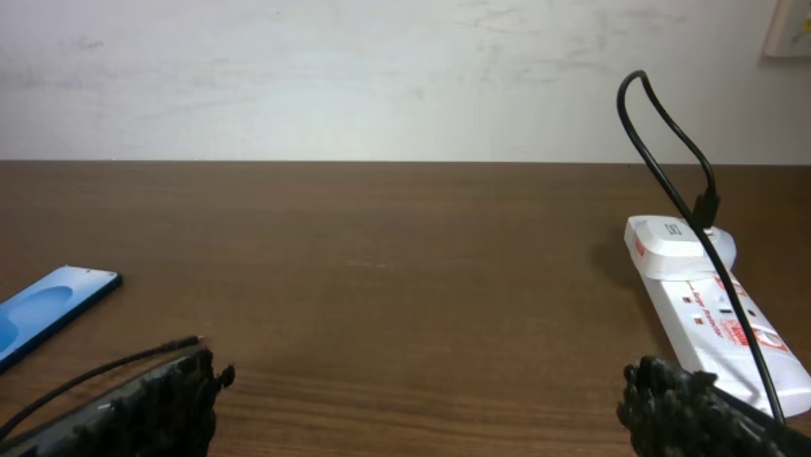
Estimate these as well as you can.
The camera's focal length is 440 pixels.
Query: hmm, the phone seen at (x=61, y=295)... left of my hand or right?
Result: left
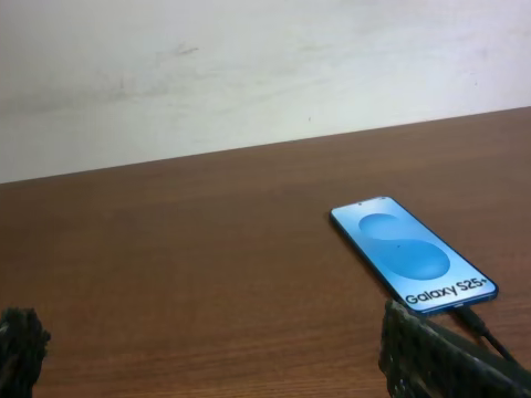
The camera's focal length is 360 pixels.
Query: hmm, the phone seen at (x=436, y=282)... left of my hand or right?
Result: right
